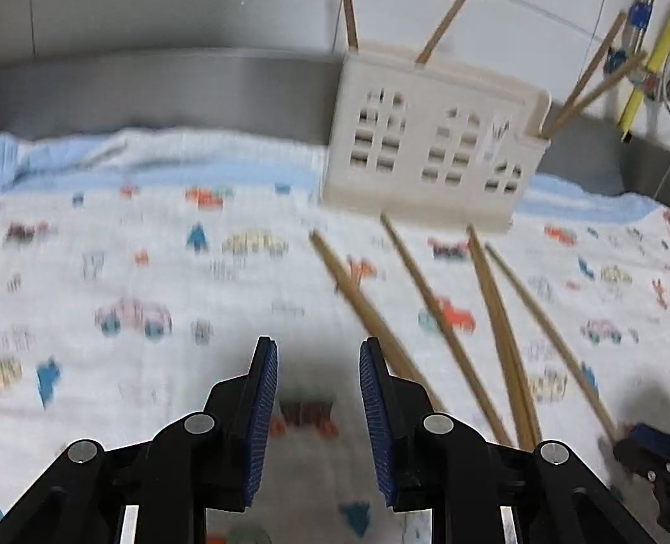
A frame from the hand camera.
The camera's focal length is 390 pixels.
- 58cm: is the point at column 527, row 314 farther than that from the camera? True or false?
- false
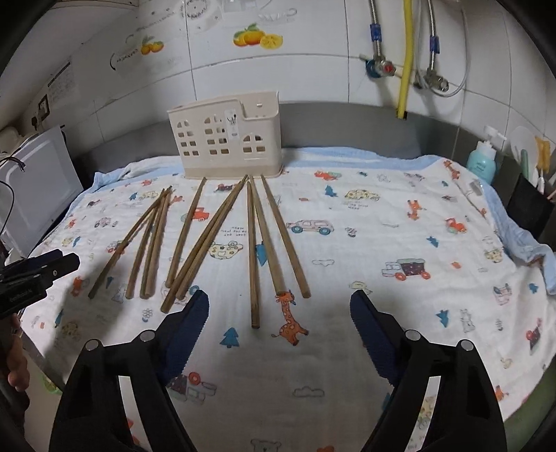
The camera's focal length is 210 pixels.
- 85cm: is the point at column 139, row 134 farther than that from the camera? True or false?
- false
